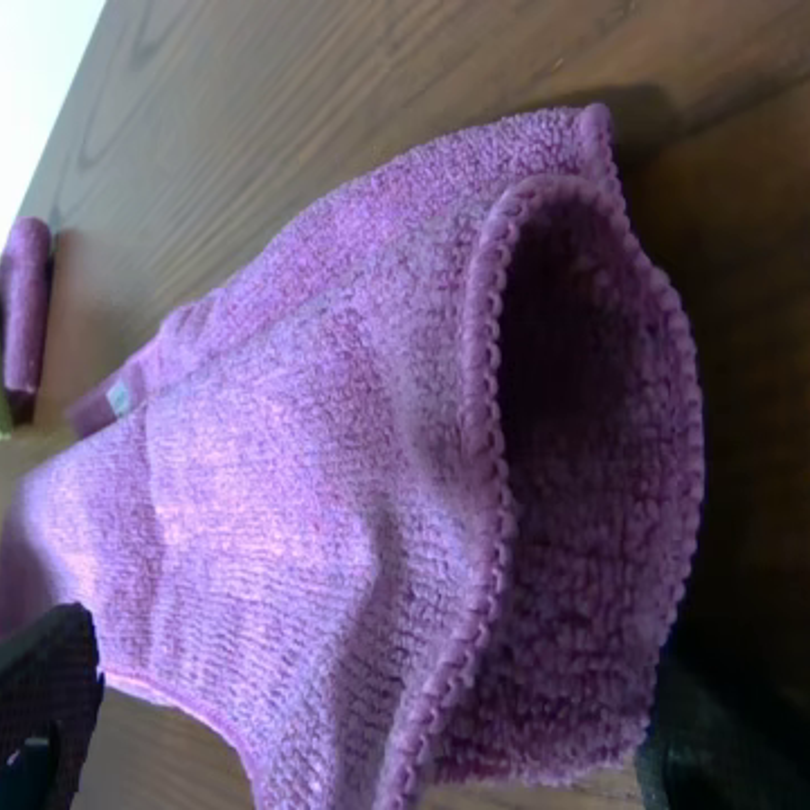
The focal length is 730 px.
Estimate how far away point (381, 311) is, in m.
0.096
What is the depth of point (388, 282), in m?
0.094
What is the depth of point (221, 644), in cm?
15.8
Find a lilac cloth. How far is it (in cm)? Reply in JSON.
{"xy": [23, 268], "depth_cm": 49.8}
